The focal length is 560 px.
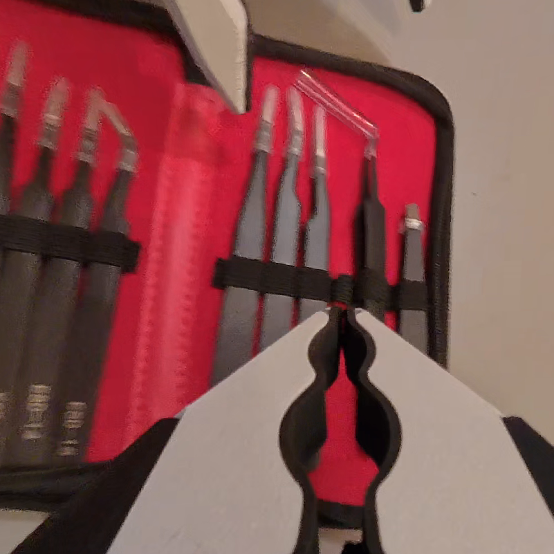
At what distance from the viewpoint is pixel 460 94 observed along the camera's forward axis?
232 millimetres

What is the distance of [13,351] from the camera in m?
0.169

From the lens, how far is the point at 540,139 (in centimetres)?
23.1

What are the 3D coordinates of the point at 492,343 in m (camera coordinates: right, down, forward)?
(0.082, 0.026, 0.199)

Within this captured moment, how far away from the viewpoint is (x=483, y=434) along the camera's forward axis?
0.279 feet

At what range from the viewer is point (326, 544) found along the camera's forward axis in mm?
167

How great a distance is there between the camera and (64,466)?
0.160 metres

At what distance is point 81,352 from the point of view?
0.171 m

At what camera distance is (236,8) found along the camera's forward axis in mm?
168

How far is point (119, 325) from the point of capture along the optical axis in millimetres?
177
